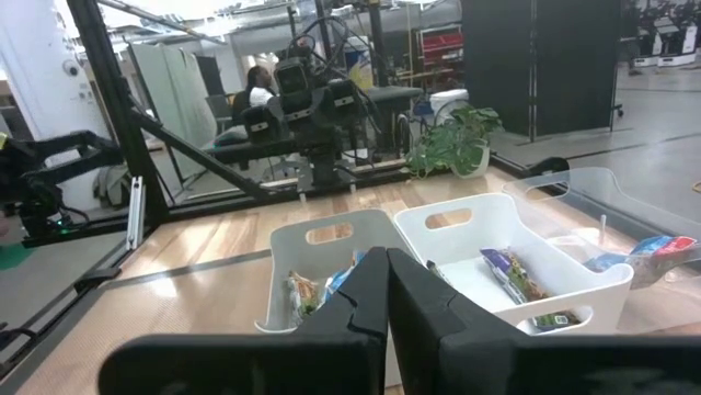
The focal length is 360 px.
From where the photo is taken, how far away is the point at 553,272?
0.339m

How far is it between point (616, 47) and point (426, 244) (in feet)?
12.238

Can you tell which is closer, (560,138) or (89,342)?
(89,342)

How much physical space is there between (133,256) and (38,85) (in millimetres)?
3276

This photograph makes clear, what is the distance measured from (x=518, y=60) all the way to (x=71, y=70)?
13.221ft

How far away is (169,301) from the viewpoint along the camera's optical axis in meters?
0.461

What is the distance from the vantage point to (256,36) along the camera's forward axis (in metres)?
2.905

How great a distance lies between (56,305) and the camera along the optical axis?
0.496 meters

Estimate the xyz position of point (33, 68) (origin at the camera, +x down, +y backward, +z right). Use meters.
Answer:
(-1.044, -2.835, -2.558)

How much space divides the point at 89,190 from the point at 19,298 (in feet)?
11.436

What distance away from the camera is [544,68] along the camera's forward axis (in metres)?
3.255

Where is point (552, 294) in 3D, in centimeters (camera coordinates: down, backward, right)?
(9.1, -33.5, 19.1)

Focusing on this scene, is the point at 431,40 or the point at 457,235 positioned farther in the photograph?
the point at 431,40

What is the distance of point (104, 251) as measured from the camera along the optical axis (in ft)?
2.170

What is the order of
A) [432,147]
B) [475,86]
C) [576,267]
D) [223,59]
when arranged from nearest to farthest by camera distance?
1. [576,267]
2. [432,147]
3. [223,59]
4. [475,86]

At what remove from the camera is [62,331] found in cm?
43.0

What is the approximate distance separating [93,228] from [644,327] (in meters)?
0.934

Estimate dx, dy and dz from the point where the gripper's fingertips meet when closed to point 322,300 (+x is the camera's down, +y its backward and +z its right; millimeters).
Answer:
(85, -256, -40)

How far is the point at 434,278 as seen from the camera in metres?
0.083

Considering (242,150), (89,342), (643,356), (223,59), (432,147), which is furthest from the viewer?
(223,59)

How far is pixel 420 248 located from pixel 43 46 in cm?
385.1

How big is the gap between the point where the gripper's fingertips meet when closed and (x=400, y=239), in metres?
0.257

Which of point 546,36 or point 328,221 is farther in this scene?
point 546,36

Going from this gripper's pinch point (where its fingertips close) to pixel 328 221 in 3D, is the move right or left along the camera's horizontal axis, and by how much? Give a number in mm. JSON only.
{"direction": "left", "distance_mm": 39}

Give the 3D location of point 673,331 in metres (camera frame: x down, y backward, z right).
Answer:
(0.111, -0.295, 0.269)

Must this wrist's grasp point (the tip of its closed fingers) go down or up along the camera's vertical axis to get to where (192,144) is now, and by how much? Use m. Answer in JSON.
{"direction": "up", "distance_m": 0.135}

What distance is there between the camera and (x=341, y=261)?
44.2 cm
